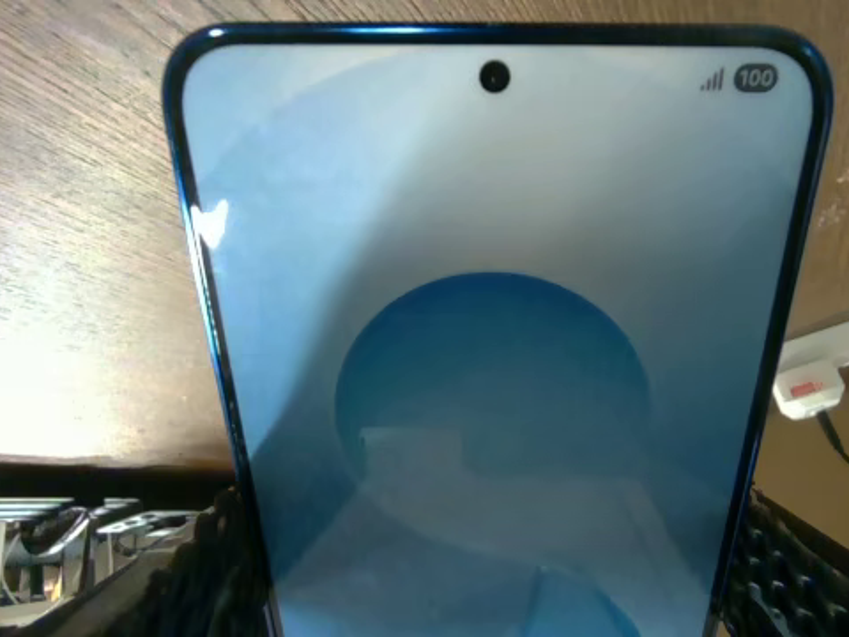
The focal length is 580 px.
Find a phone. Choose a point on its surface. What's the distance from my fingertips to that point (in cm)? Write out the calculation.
Where the fingertips would meet: pixel (493, 523), depth ≈ 9.5 cm
Phone: pixel (499, 202), depth ≈ 6.9 cm
Forward = object depth - fingertip depth = 6.9 - 9.5 = -2.6 cm
Right of the fingertips ≈ 0.1 cm
Down from the fingertips ≈ -4.8 cm
Total distance = √(forward² + right² + down²) = √((-2.6)² + 0.1² + (-4.8)²) = 5.5 cm
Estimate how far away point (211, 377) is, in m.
0.294
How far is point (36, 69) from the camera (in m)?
0.127
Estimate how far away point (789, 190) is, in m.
0.069
